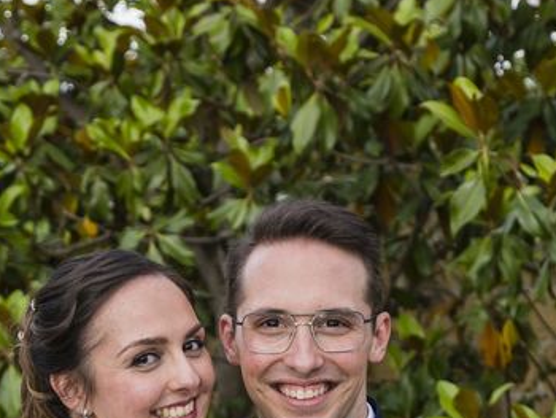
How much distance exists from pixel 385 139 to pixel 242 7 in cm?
60

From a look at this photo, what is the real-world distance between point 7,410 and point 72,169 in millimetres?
906

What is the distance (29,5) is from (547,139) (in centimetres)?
190

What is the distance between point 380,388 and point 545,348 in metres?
1.23

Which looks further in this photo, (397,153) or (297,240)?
(397,153)

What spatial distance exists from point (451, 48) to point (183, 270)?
117 centimetres

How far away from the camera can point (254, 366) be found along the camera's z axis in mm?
2956

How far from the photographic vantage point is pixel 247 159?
455cm

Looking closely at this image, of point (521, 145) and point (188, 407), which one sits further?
point (521, 145)

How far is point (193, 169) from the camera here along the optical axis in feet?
17.1

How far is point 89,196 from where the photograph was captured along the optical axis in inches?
198

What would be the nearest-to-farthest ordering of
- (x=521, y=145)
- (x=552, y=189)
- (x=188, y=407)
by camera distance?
(x=188, y=407) < (x=552, y=189) < (x=521, y=145)

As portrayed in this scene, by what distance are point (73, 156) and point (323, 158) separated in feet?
2.92

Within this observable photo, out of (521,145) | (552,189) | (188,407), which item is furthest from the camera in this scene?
(521,145)

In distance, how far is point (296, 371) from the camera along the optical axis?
290cm

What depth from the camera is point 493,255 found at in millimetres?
4298

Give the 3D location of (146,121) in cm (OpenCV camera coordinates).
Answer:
(-40, -27, 474)

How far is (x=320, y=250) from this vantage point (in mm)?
3006

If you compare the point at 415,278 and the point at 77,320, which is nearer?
the point at 77,320

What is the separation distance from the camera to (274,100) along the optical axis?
4.63 metres

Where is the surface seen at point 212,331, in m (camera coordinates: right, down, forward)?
(-0.22, 0.41, 5.26)

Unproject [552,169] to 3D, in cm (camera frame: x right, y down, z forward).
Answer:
(74, -11, 422)

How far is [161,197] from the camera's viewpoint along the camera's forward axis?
4.92 metres
